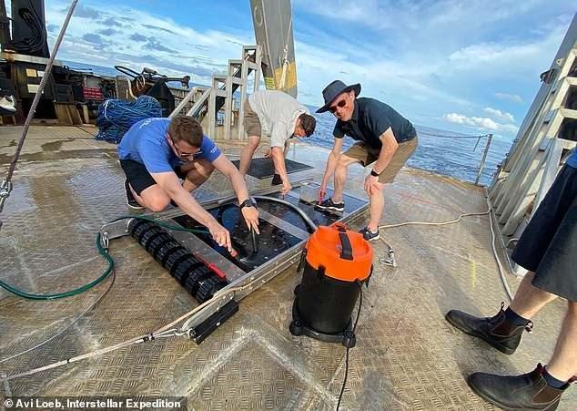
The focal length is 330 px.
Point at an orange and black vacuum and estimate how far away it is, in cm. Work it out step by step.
Pixel: (330, 284)
Opposite edges: (318, 339), (344, 225)
Span in the image = √((344 - 318)² + (339 - 225)²) = 117 px
Real span ≈ 47.4 cm
Distance = focal length · real span / span in the image = 330 · 47.4 / 117 = 133.7 cm
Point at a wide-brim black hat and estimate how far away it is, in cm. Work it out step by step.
Pixel: (336, 92)
Opposite edges: (317, 110), (358, 83)
Span in the image = √((358 - 317)² + (110 - 83)²) = 49 px
Real span ≈ 29.7 cm
Distance = focal length · real span / span in the image = 330 · 29.7 / 49 = 200.0 cm
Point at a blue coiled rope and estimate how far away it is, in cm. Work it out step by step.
Pixel: (124, 116)
Opposite edges: (98, 128), (157, 101)
Span in the image = √((157 - 98)² + (128 - 101)²) = 65 px
Real span ≈ 75.8 cm
Distance = focal length · real span / span in the image = 330 · 75.8 / 65 = 384.8 cm
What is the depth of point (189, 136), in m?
1.631
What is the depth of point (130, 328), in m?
1.375
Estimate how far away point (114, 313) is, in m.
1.429
